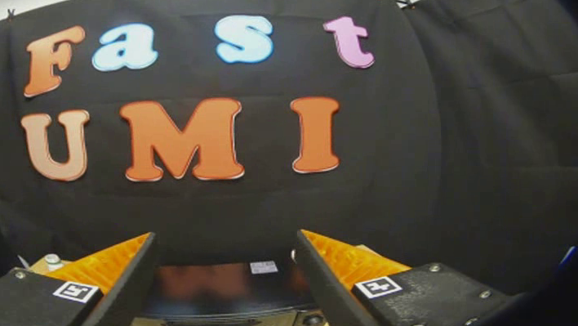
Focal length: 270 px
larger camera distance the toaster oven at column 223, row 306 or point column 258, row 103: point column 258, row 103
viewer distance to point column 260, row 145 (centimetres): 91.5
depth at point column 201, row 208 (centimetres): 88.0
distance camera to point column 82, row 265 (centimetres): 8.4
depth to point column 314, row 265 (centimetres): 12.2
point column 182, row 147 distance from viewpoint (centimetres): 83.9
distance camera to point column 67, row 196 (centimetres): 73.9
